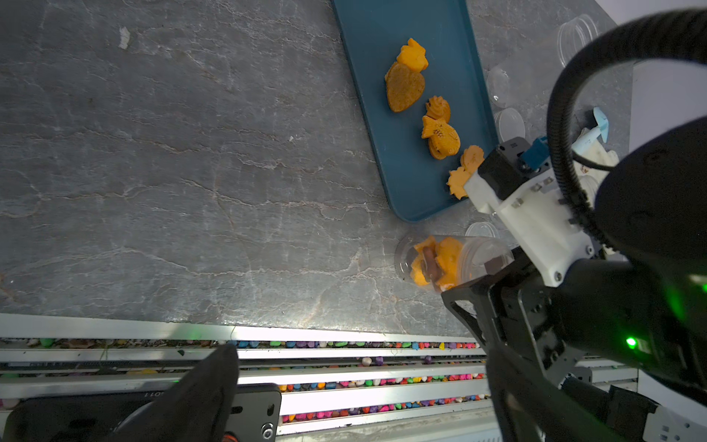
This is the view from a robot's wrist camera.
[request] Which is farther away in this picture, the blue tray at [382, 113] or the jar at [451, 263]? Answer in a sentence.
[reply] Of the blue tray at [382, 113] and the jar at [451, 263], the one with the larger depth is the blue tray.
[request] Which is farther away in this picture, point [309, 289] or point [592, 335]? Answer in a sentence.
[reply] Of point [309, 289] and point [592, 335], the one with the larger depth is point [309, 289].
[request] Which is farther away in this picture, point [304, 122] or point [500, 359]? Answer in a sentence.
[reply] Of point [304, 122] and point [500, 359], the one with the larger depth is point [304, 122].
[request] Which is farther away in this picture, point [87, 405] or the metal rail at [344, 354]? Answer in a sentence.
[reply] Of point [87, 405] and the metal rail at [344, 354], the one with the larger depth is the metal rail at [344, 354].
[request] Which is farther away in this picture, point [568, 359] or point [292, 377]? Answer in a sentence.
[reply] Of point [568, 359] and point [292, 377], the one with the larger depth is point [292, 377].
